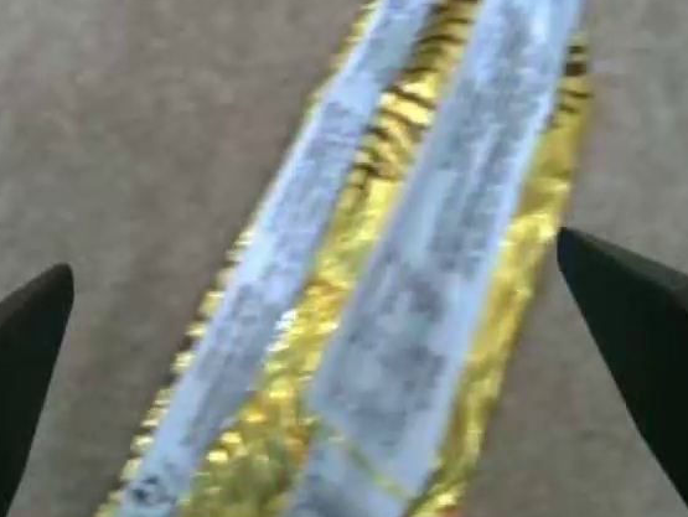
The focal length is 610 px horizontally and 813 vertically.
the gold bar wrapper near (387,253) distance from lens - 154 millimetres.
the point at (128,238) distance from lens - 150 millimetres.
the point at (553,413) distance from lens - 167 millimetres.
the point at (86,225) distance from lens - 149 millimetres.
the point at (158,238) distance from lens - 152 millimetres.
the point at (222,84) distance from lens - 163 millimetres.
